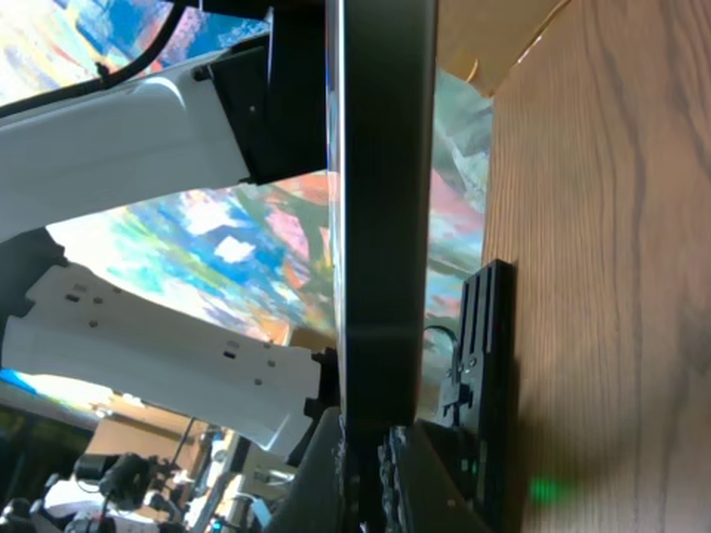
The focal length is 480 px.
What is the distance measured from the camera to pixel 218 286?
1.463 metres

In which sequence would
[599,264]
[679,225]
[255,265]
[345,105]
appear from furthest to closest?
1. [255,265]
2. [599,264]
3. [679,225]
4. [345,105]

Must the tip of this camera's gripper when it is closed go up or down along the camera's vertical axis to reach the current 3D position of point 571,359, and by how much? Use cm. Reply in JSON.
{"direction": "down", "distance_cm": 3.4}

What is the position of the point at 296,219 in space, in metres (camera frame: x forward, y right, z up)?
(1.116, -0.135, 0.108)

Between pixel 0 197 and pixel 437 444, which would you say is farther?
pixel 437 444

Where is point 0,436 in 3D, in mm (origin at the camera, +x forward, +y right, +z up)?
(4086, -3047, -1458)

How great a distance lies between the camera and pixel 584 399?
32.9 centimetres

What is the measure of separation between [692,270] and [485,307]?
189mm

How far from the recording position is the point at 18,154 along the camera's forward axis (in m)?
0.221

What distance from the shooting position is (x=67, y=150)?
221 mm

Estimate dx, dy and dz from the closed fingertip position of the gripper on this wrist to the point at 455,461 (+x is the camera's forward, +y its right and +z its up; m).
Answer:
(0.278, 0.078, -0.117)

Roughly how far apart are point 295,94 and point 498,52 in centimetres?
56.9

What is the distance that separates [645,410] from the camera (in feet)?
0.924

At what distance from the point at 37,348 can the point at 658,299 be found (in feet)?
1.249

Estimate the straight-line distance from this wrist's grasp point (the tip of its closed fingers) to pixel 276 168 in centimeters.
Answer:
15.6

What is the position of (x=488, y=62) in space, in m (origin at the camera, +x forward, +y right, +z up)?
(0.688, 0.191, 0.293)

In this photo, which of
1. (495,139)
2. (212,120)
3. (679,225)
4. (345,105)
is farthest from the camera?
(495,139)

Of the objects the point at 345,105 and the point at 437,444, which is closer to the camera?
the point at 345,105

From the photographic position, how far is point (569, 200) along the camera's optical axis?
43.3cm

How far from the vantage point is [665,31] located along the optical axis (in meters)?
0.393

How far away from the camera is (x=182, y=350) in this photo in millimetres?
310

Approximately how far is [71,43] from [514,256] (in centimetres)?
82.3

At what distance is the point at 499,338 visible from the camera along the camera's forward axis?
432mm

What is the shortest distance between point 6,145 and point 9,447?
5.021 m

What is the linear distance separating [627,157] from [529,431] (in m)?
0.229

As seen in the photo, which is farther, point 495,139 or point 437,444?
point 495,139

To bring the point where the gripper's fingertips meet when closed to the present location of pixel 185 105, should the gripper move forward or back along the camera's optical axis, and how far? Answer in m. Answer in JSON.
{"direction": "forward", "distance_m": 0.117}
